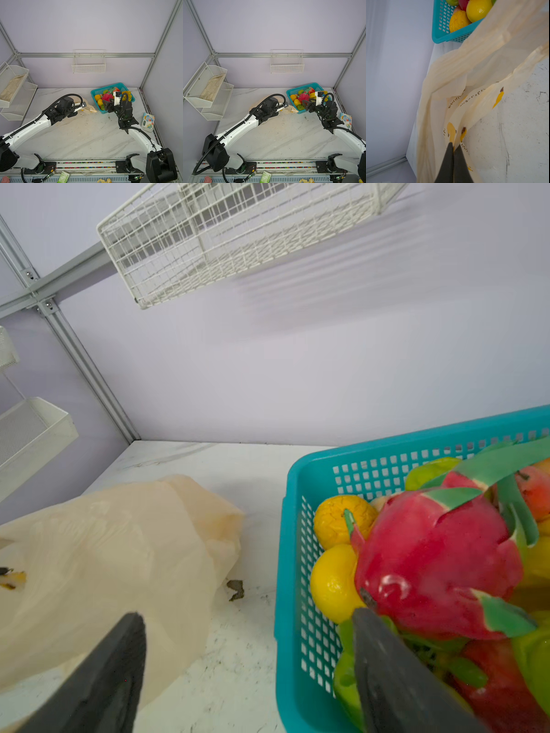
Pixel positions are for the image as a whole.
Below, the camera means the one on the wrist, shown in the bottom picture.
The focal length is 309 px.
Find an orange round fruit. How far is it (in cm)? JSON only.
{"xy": [335, 519], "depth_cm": 31.9}
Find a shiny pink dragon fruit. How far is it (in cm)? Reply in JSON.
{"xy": [432, 559], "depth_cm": 18.6}
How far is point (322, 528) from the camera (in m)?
0.323
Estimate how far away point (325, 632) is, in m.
0.274
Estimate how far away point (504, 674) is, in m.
0.207
